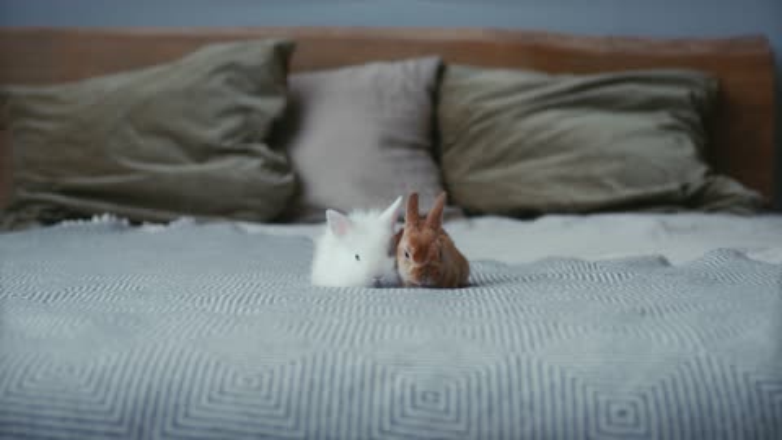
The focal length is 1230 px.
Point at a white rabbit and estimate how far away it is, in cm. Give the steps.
Location: (357, 248)
Edges: (313, 282), (401, 202)
Size in pixels = √((401 - 313)² + (282 - 202)²) = 119 px
True size ≈ 16.9 cm
Distance from the camera = focal length × true size / size in pixels = 1230 × 16.9 / 119 = 174.7 cm
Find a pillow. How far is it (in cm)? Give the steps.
Location: (579, 140)
Edges: (442, 131), (758, 196)
Size in pixels = √((758 - 442)² + (196 - 131)²) = 323 px
True size ≈ 70.1 cm
Distance from the camera = focal length × true size / size in pixels = 1230 × 70.1 / 323 = 266.9 cm
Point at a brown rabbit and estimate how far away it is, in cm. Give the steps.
Location: (429, 250)
Edges: (409, 196), (442, 287)
Size in pixels = √((442 - 409)² + (287 - 196)²) = 97 px
True size ≈ 13.2 cm
Distance from the camera = focal length × true size / size in pixels = 1230 × 13.2 / 97 = 167.4 cm
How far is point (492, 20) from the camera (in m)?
3.096
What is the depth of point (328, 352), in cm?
136.1
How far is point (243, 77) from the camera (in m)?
2.682
